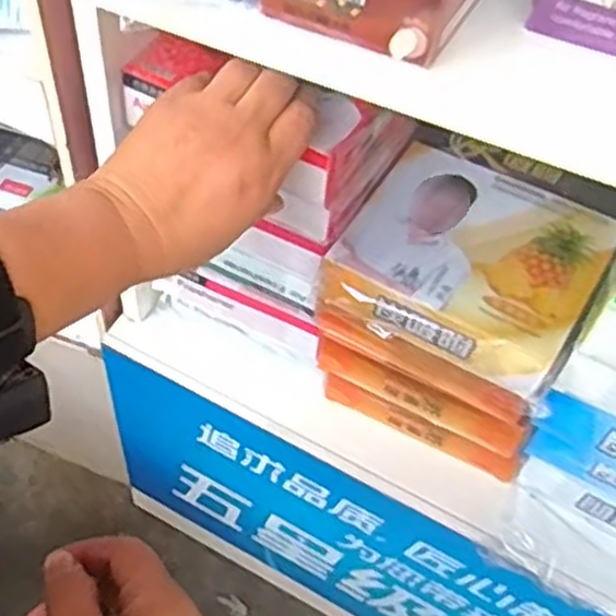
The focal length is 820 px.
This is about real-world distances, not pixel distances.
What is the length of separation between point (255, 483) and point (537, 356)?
0.28m

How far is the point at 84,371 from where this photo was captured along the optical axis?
86.0 cm

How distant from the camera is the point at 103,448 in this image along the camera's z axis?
865 millimetres

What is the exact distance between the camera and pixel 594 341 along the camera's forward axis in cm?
44.2

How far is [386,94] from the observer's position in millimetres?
389

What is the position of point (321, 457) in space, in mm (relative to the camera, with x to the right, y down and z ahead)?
(7, 105, 583)

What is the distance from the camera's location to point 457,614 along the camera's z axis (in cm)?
62.7

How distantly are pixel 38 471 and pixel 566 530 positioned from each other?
534 mm

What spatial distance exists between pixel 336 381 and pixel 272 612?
0.32 meters

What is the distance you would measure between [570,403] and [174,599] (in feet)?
0.86

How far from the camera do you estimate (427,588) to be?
2.048 feet

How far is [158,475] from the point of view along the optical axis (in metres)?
0.73

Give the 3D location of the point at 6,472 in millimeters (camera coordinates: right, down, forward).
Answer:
(-324, 178, 834)

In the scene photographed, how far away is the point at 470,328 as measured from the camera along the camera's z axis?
0.45m

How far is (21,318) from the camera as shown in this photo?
0.31m

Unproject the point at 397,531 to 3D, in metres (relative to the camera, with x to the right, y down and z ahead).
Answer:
(0.058, 0.155, 0.583)

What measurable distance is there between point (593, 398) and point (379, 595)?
0.29m

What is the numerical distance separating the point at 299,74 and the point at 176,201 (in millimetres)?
83
